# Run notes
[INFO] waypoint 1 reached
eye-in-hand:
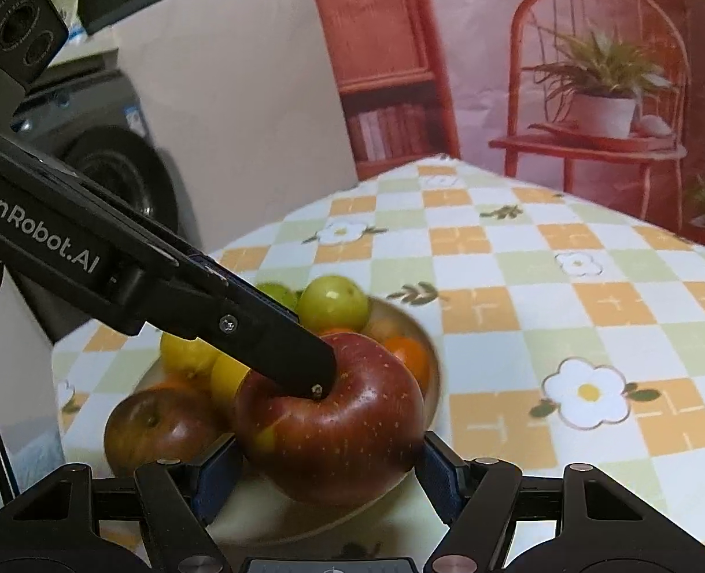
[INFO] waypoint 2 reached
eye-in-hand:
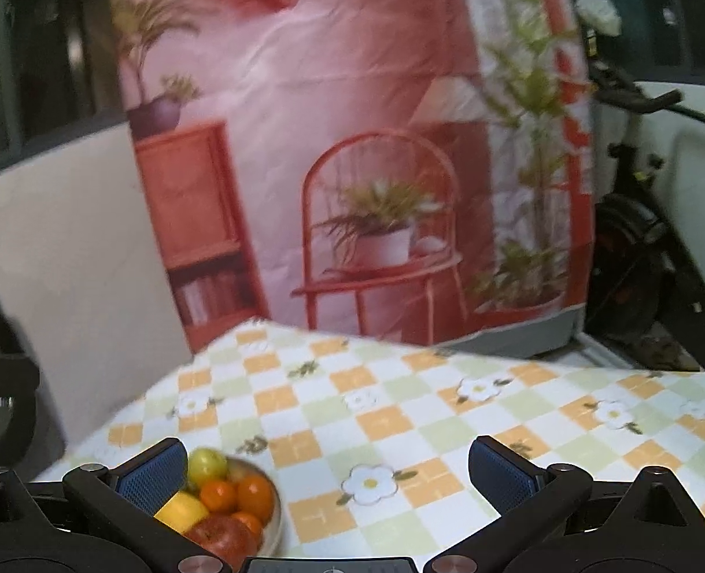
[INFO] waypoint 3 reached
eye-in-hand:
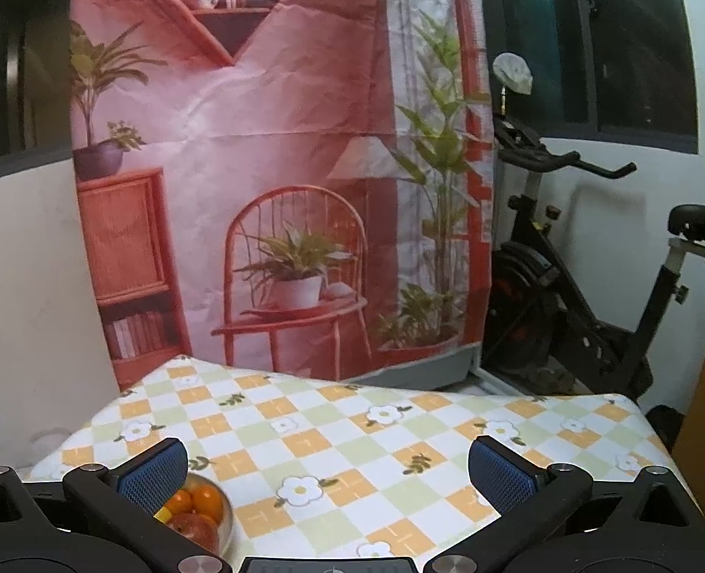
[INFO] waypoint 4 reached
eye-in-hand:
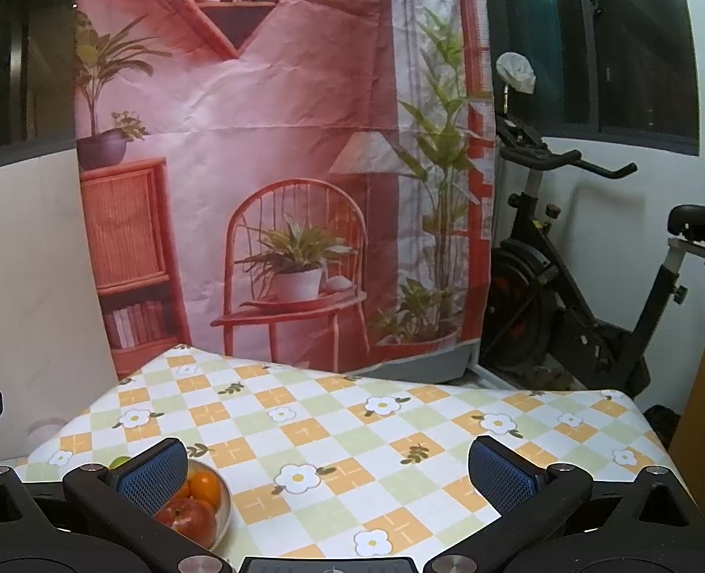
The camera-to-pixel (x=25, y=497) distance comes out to 2 inches.
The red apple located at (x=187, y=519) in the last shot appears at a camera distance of 13 inches.
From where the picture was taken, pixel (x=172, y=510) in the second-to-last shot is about 16 inches away.
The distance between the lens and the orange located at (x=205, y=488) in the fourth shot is 16 inches.
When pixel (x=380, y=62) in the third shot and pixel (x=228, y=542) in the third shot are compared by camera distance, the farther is pixel (x=380, y=62) in the third shot.
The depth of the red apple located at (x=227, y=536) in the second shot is 11 inches.
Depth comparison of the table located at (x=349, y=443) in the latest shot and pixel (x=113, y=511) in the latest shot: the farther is the table located at (x=349, y=443) in the latest shot.
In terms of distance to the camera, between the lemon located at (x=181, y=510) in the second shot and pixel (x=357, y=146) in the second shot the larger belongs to pixel (x=357, y=146) in the second shot.
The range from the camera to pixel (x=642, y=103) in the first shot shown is 26 inches.
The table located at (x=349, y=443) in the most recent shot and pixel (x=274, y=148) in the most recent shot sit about 30 inches from each other.
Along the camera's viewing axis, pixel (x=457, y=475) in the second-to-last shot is 20 inches out.
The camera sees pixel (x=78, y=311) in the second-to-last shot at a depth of 45 inches.
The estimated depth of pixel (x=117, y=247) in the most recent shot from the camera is 36 inches.
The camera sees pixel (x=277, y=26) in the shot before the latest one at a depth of 38 inches.
